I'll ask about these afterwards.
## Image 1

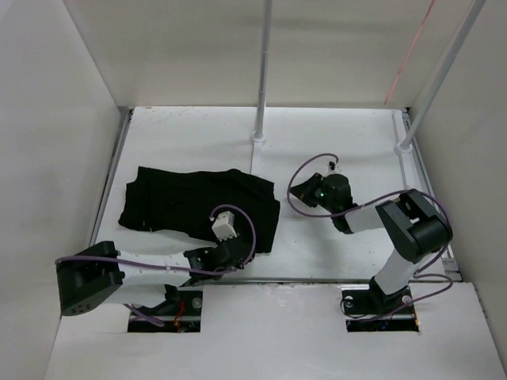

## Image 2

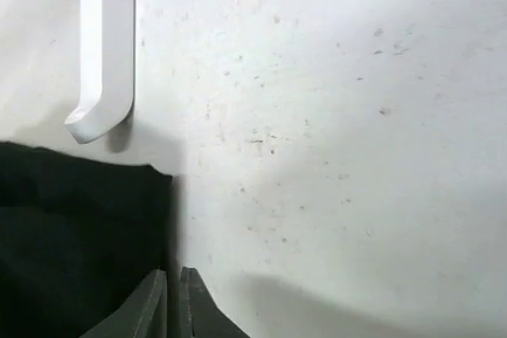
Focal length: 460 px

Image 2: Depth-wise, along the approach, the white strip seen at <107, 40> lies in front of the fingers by 0.145 m.
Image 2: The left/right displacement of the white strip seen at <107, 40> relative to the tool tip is 0.038 m to the left.
